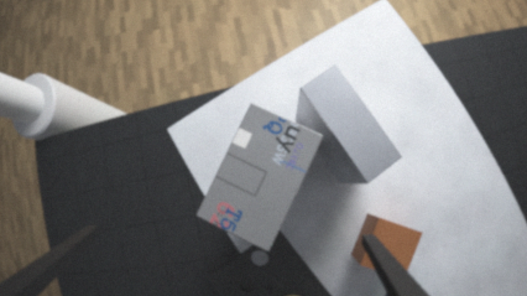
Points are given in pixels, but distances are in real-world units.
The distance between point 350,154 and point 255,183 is 7.2 cm.
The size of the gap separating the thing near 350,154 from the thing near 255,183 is 1.0 cm.
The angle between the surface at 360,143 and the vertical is 90 degrees.
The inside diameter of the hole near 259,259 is 1.9 cm.
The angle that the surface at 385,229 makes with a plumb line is 90 degrees.
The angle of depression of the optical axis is 83 degrees.
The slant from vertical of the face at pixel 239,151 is 90 degrees.
